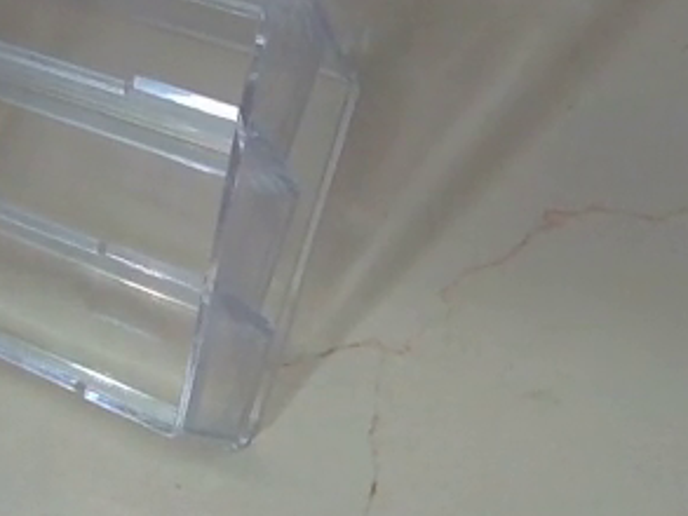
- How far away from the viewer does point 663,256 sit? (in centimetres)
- I'd estimate 19.9 centimetres.
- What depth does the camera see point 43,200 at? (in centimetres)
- The depth is 23.7 centimetres.
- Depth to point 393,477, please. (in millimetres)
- Roughly 219 millimetres.
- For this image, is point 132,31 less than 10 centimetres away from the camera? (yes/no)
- No.
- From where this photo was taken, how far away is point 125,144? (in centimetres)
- Its depth is about 22.8 centimetres.
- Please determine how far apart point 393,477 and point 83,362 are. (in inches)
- Close to 3.4 inches.
